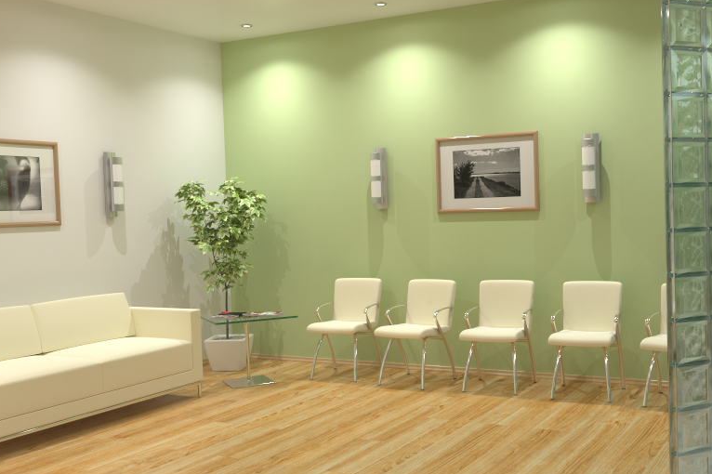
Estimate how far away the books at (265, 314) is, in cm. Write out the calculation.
Edge pixels: (242, 315), (282, 313)
True span ~ 36.7 cm
Span in pixels = sqrt((282 - 242)**2 + (315 - 313)**2) = 40 px
Focal length ~ 820 px
Depth = focal length * true span / span in pixels = 820 * 36.7 / 40 = 752.4 cm
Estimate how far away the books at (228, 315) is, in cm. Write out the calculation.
Edge pixels: (212, 315), (251, 315)
True span ~ 35.2 cm
Span in pixels = 251 - 212 = 39 px
Depth = focal length * true span / span in pixels = 820 * 35.2 / 39 = 740.1 cm
